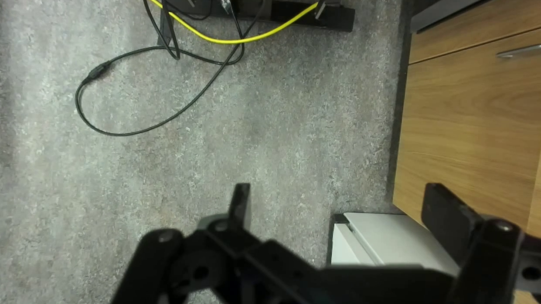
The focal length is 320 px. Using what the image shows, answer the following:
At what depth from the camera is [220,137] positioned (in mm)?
1175

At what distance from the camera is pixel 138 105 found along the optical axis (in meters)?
1.156

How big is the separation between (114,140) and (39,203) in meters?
0.383

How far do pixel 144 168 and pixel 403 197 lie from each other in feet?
2.974

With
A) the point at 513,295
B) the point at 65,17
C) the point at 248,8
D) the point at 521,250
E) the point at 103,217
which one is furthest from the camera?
the point at 103,217

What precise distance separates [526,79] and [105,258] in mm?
1406

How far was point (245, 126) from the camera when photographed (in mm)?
1167

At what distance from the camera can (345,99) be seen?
45.27 inches

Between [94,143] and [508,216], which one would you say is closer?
[508,216]

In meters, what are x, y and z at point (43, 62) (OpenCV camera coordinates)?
(-0.798, -0.317, 1.132)

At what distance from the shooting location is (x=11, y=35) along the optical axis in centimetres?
111.8

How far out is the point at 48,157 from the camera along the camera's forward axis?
46.70 inches

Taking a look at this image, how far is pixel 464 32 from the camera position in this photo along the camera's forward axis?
72.7 centimetres

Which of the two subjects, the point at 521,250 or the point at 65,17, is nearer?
the point at 521,250

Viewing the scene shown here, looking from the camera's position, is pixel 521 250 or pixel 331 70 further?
pixel 331 70

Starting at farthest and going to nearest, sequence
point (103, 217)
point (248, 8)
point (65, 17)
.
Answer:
point (103, 217), point (65, 17), point (248, 8)

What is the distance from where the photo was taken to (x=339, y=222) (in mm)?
1154

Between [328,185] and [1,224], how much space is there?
4.094 feet

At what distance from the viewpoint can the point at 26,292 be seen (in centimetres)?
127.0

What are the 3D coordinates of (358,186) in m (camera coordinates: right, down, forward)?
(0.332, 0.131, 1.201)

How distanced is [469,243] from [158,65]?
1.167 meters

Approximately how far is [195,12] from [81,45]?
1.413 feet

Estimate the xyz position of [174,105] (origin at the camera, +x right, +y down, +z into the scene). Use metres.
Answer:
(-0.346, -0.168, 1.157)
